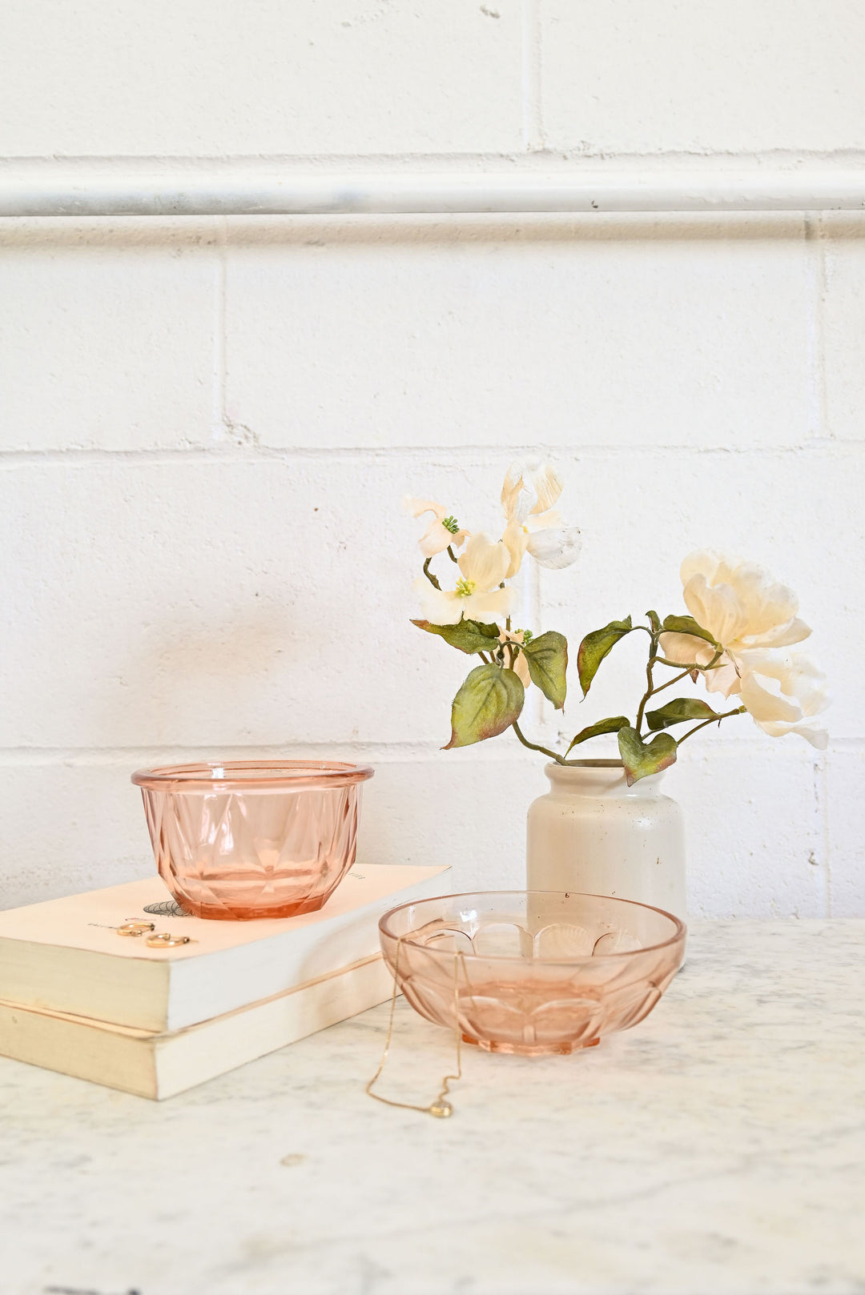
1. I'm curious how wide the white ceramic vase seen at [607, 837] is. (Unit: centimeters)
10.5 cm wide.
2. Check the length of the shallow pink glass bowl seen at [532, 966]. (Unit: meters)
Around 0.151 m long.
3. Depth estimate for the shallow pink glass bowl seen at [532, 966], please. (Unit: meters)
Roughly 0.616 m from the viewpoint.
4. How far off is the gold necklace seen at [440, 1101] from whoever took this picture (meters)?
Around 0.593 m.
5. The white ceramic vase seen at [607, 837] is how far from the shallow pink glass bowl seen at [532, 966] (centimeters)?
roughly 17.6 cm
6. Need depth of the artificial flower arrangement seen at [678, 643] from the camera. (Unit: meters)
The camera is 0.801 m from the artificial flower arrangement seen at [678, 643].
